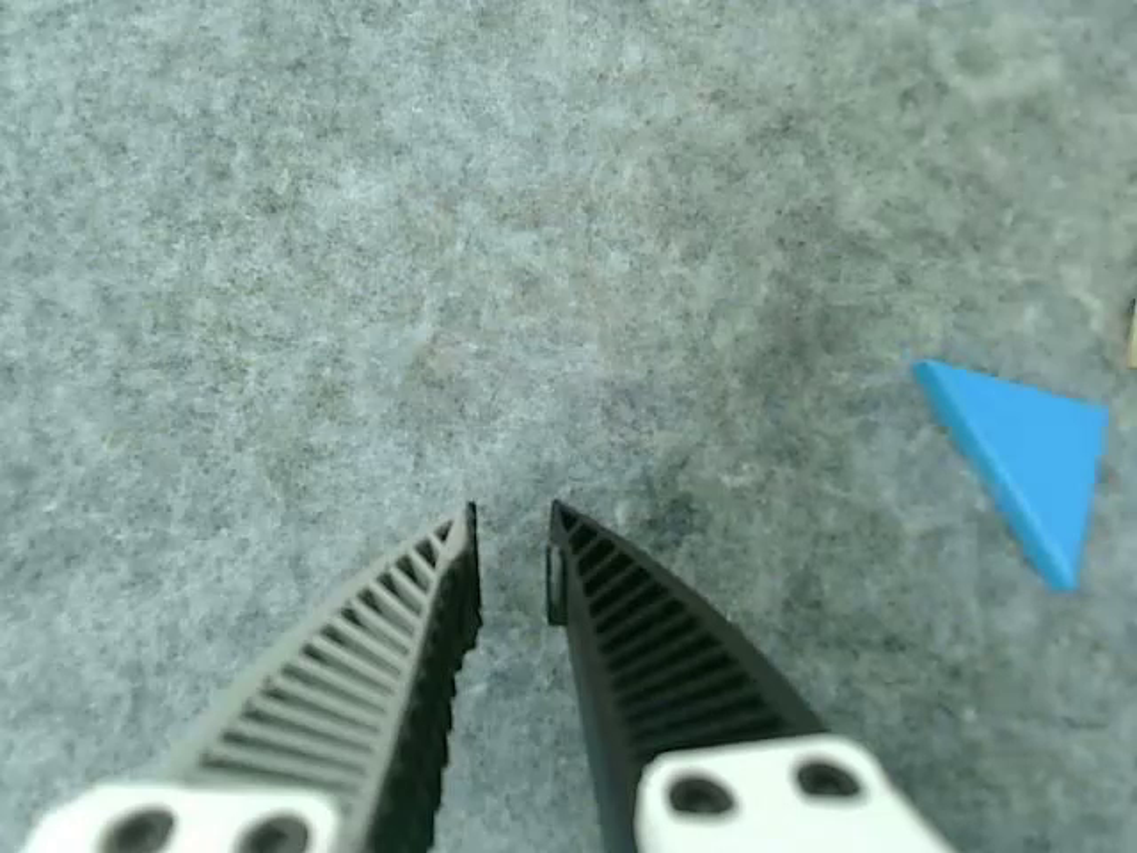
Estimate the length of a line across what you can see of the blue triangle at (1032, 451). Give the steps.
Actual span ≈ 2.7 cm
Opposite edges: (983, 483), (1104, 407)
Apparent span = √((1104 - 983)² + (483 - 407)²) = 143 px
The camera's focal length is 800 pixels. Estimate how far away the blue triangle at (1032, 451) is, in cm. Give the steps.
Depth = focal length × actual span / apparent span = 800 × 2.7 / 143 = 15.1 cm
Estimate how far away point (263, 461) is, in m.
0.147
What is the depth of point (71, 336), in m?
0.150
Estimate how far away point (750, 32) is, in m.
0.163
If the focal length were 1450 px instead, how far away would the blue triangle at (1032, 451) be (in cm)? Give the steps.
Depth = focal length × actual span / apparent span = 1450 × 2.7 / 143 = 27.4 cm
